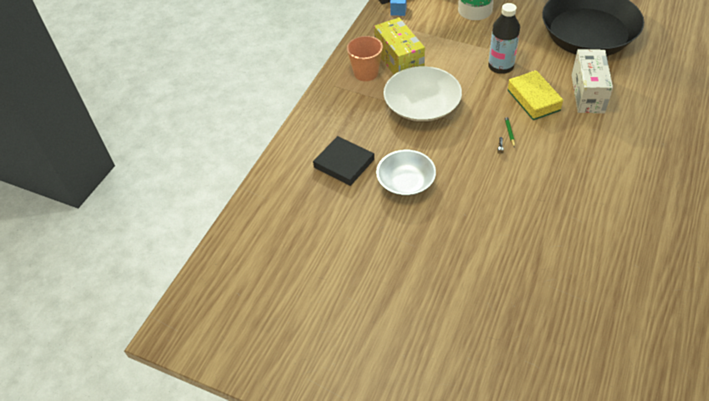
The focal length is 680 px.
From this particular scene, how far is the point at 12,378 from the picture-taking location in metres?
2.16

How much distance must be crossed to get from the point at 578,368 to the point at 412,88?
2.439 feet

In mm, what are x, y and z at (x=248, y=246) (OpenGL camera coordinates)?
(-208, -90, -1340)

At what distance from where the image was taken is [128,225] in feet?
8.29

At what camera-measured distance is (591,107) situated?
1500 millimetres

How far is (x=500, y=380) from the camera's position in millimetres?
1136

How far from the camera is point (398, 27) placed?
5.318 ft

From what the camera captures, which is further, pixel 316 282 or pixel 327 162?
pixel 327 162

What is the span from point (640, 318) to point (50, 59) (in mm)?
1958

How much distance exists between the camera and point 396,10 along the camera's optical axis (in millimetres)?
1766

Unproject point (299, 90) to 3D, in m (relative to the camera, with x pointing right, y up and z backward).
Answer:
(-0.236, 0.475, -2.937)

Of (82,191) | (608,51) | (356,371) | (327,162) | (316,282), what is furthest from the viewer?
(82,191)

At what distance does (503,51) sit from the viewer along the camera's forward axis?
1.56 metres

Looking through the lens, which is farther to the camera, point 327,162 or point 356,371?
point 327,162

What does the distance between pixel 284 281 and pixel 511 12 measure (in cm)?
77.1

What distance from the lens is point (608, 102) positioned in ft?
4.87

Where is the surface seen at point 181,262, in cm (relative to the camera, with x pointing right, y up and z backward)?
(-61.0, -22.0, -240.5)

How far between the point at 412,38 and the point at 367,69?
129mm

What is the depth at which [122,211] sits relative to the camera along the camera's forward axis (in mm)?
2568

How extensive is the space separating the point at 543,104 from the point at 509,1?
43.3 cm

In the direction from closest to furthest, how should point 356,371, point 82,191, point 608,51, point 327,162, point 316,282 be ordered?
point 356,371
point 316,282
point 327,162
point 608,51
point 82,191

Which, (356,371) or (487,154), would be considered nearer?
(356,371)

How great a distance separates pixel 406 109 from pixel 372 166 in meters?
0.19
